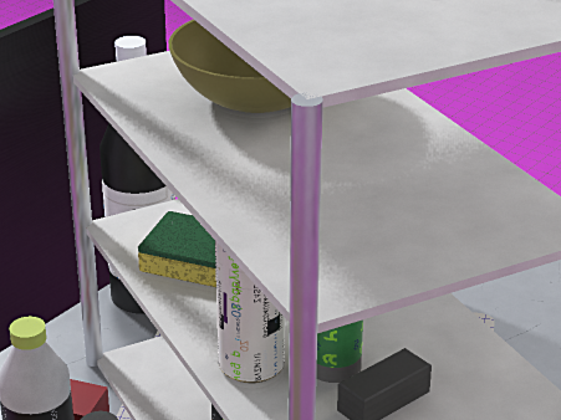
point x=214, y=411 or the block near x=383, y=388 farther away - point x=214, y=411
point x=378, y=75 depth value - 75.2 cm
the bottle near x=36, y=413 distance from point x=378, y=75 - 48.7 cm
